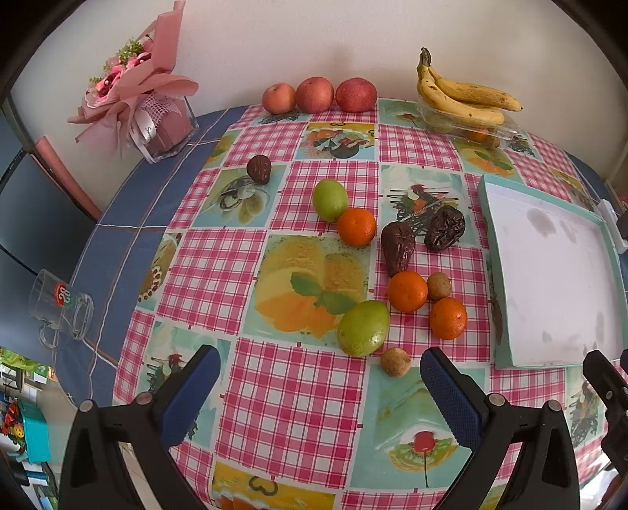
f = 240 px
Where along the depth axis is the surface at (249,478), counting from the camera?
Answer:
About 150 millimeters.
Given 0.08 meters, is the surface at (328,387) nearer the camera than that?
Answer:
No.
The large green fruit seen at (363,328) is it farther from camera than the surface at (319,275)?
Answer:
No.
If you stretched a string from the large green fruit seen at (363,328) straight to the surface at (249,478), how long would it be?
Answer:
About 169 millimeters.
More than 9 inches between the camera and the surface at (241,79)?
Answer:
Yes.
